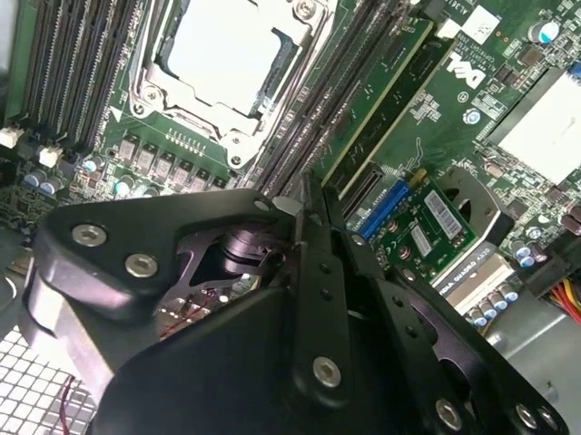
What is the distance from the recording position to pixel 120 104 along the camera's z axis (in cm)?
18.4

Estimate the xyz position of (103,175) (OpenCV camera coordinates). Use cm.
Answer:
(-10.7, -2.3, 20.6)

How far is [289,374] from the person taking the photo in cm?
6.3

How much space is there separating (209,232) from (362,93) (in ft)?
0.367

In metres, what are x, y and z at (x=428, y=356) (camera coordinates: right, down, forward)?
(0.032, 0.032, 0.081)

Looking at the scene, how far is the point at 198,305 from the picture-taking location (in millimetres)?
237

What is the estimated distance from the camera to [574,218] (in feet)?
0.675

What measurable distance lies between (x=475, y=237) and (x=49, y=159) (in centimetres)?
20.2

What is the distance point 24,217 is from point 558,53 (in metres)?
0.306

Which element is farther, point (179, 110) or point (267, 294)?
point (179, 110)

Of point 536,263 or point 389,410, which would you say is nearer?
point 389,410

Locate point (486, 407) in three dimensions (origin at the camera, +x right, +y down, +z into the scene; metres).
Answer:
(0.048, 0.047, 0.087)

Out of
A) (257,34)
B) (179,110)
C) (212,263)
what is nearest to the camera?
(212,263)

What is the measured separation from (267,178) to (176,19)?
0.088m

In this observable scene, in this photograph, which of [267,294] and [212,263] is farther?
[212,263]

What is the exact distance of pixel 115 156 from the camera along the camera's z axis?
0.654 feet

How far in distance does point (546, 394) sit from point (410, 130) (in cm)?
17.0

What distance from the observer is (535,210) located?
20.8 centimetres

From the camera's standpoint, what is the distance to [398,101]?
0.159 m

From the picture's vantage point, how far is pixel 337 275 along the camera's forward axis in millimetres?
97

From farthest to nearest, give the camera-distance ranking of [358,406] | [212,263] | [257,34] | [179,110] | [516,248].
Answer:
[516,248] → [179,110] → [257,34] → [212,263] → [358,406]

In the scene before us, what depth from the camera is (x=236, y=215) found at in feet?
0.350

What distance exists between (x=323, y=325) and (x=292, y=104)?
0.131m
